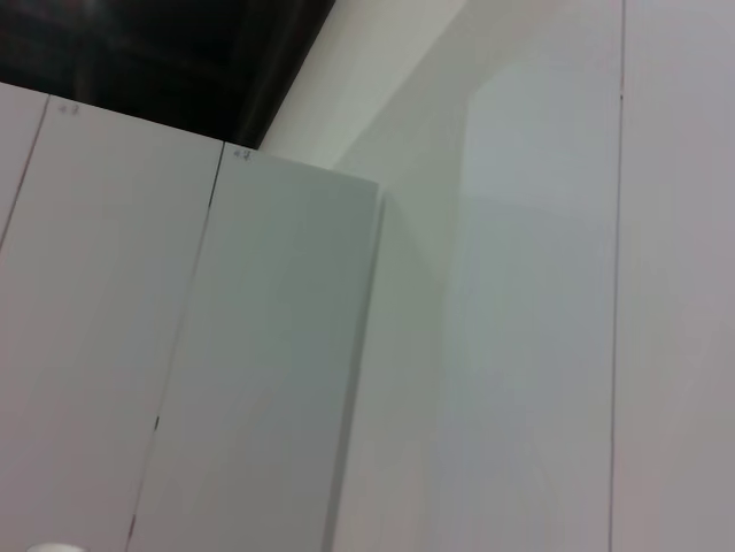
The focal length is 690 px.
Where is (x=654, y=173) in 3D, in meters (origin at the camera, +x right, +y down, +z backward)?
(0.291, -0.110, -0.732)

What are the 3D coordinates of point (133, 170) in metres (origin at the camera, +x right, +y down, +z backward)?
(-0.489, -0.218, -1.418)

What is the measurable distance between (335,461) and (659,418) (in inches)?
32.23

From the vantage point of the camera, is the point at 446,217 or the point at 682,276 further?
the point at 446,217

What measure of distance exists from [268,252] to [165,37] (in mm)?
3091

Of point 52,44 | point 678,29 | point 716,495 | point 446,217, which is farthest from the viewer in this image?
point 52,44

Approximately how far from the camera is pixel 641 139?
2.501 feet

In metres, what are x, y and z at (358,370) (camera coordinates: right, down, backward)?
(-0.033, 0.189, -1.418)

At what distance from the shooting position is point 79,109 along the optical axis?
1422 millimetres

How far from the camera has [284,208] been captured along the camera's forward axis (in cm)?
149.1

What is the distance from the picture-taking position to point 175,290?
1369 millimetres

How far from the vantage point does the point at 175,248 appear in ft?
4.58

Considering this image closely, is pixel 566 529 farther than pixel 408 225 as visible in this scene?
No

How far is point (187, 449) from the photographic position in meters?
1.29

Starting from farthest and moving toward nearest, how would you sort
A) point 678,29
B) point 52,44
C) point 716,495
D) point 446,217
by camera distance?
point 52,44, point 446,217, point 678,29, point 716,495

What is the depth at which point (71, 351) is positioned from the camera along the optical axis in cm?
128.0

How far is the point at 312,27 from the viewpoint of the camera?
2.74m

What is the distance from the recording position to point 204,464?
1.29 meters

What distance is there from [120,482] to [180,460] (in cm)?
10.7

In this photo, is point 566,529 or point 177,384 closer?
point 566,529

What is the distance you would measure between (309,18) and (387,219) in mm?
1575

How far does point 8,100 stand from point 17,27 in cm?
309.0

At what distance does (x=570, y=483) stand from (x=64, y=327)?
961 mm
